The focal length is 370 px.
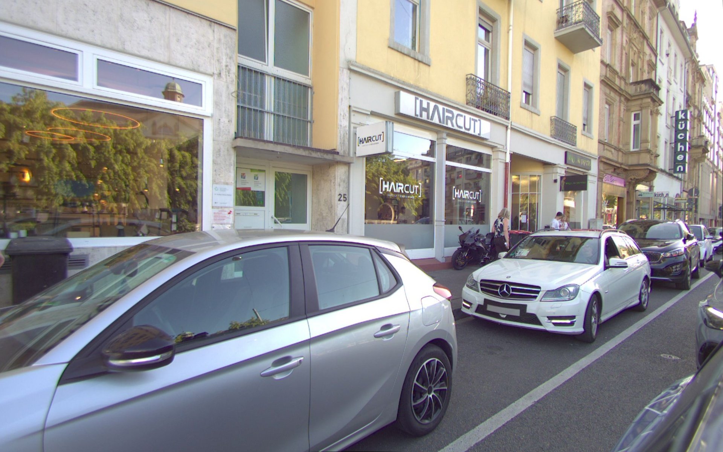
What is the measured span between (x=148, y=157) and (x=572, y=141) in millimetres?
15717

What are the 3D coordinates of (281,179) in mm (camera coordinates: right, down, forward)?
(-1913, -1025, 9506)

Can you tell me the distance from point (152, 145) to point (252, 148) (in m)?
4.21

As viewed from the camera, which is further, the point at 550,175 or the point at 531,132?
the point at 550,175

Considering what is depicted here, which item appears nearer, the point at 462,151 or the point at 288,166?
the point at 288,166

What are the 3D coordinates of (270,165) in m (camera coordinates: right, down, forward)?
(-1.76, -1.11, 7.66)

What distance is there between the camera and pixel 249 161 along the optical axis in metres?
7.39

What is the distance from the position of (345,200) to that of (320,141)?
1.38m

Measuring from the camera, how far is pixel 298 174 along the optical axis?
8.82 meters

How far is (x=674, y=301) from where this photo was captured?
7343mm

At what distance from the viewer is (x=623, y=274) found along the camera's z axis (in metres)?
5.62

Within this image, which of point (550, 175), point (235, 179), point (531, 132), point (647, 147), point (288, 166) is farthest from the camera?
point (647, 147)

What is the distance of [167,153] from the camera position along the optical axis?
832 centimetres

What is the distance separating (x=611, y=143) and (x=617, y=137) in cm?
131

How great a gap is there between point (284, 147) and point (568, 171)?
13662 mm

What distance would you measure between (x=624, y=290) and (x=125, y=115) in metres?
8.28

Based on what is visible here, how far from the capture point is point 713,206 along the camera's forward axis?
151ft

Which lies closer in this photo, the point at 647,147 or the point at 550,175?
the point at 550,175

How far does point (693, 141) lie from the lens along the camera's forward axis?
34357mm

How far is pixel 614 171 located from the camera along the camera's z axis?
19521 millimetres

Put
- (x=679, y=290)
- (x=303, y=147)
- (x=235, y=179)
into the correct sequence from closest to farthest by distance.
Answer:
(x=235, y=179)
(x=303, y=147)
(x=679, y=290)

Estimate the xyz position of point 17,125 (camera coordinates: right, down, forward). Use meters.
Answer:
(-10.69, -2.92, 11.80)

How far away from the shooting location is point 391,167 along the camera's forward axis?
52.9 ft
